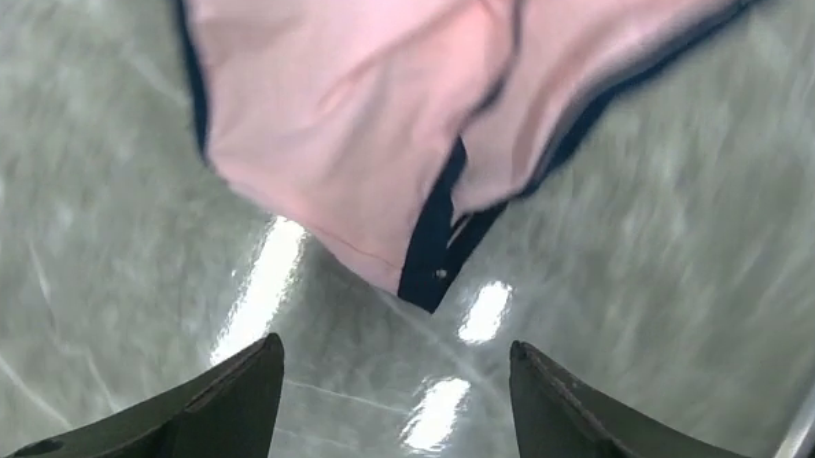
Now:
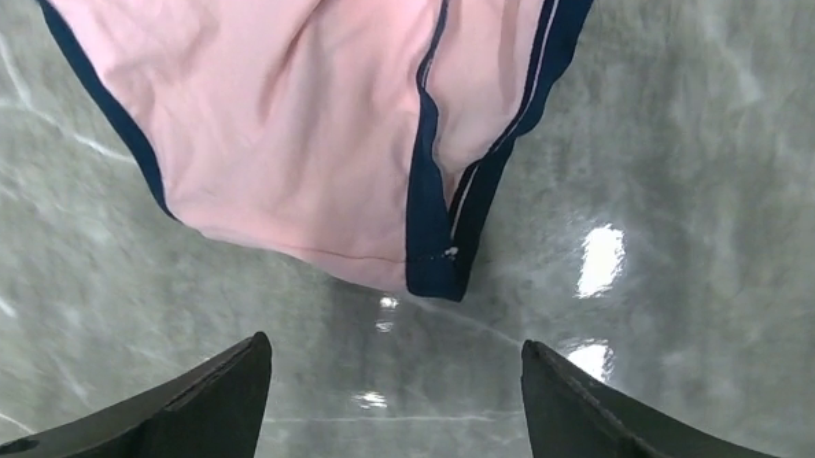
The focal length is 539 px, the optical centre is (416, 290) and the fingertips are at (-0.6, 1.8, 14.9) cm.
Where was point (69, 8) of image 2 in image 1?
out of view
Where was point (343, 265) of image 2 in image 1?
[351, 255]
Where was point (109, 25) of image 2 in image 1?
out of view
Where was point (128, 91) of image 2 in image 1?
[210, 43]
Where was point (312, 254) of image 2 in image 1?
[328, 238]
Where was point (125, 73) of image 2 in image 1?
[213, 28]
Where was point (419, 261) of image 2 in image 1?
[413, 273]
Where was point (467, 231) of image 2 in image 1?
[453, 260]
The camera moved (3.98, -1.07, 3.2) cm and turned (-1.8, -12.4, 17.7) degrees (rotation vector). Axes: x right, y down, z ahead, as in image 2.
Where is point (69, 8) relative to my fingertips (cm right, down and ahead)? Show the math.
Match in image 1: out of view, so can't triangulate
Depth ~ 17.1 cm
Right of the camera ~ -11.2 cm
Down from the camera ~ -9.1 cm
Offset = (right, down, depth) - fingertips = (-11.2, -9.1, 17.1) - (-0.6, 1.8, 14.9) = (-10.6, -10.9, 2.2) cm
Would closing now pinch that exact spot? no
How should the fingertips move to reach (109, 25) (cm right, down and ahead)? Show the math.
Match in image 1: out of view, so can't triangulate
Depth ~ 17.6 cm
Right of the camera ~ -10.2 cm
Down from the camera ~ -8.8 cm
Offset = (right, down, depth) - fingertips = (-10.2, -8.8, 17.6) - (-0.6, 1.8, 14.9) = (-9.6, -10.6, 2.7) cm
Would closing now pinch that exact spot? no
